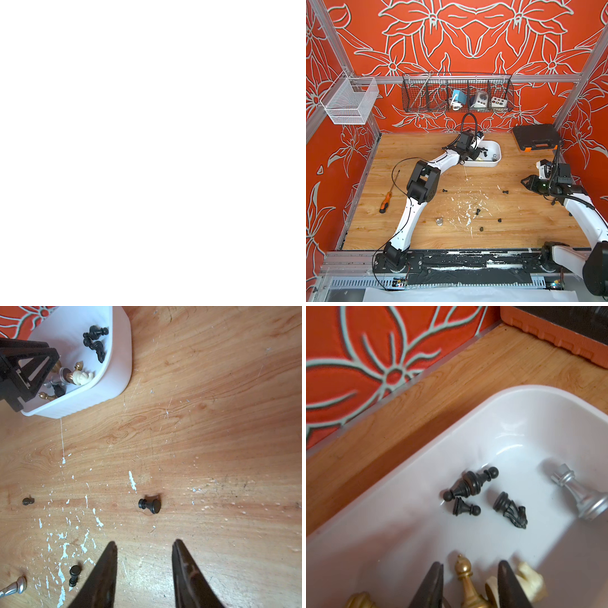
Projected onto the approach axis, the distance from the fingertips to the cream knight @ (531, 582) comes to 23 millimeters.
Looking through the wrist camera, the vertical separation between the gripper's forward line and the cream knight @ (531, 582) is 45 millimeters down.
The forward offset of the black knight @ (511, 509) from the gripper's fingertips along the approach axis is 63 millimeters.
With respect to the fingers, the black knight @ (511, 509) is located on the right.
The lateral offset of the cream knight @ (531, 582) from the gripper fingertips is 45 millimeters right.
